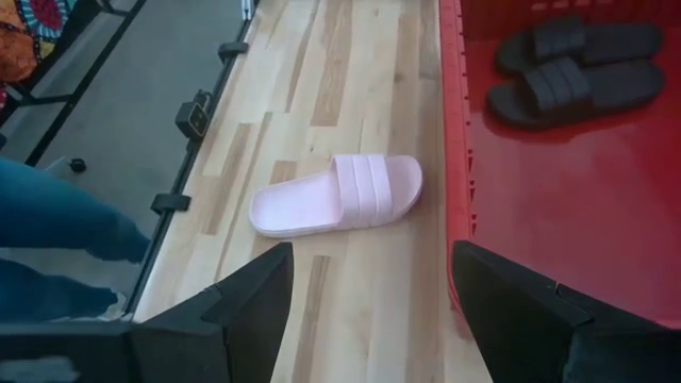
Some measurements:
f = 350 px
Q1. The light pink slide less wide than 5 centimetres?
A1. no

Q2. Whats the length of the light pink slide
A2. 24.3 centimetres

Q3. Need depth of the light pink slide from the camera.
A3. 45.2 centimetres

Q4. Let me check the distance from the strap @ (559, 35) to the light pink slide @ (358, 196).
A4. 40.9 centimetres

